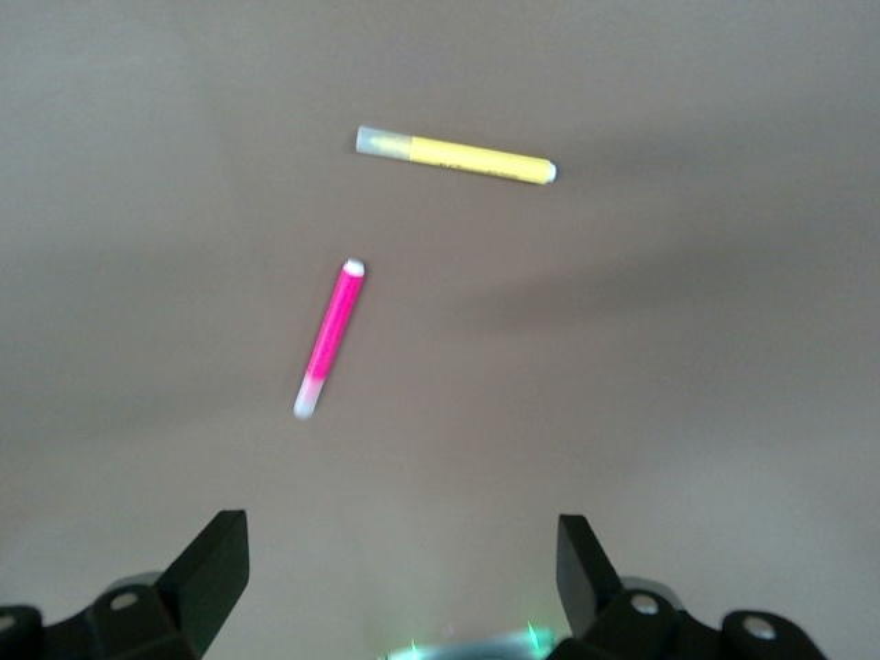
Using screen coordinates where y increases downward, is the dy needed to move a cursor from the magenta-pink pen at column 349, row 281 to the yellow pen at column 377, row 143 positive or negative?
negative
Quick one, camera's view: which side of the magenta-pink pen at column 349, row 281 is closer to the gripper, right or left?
right
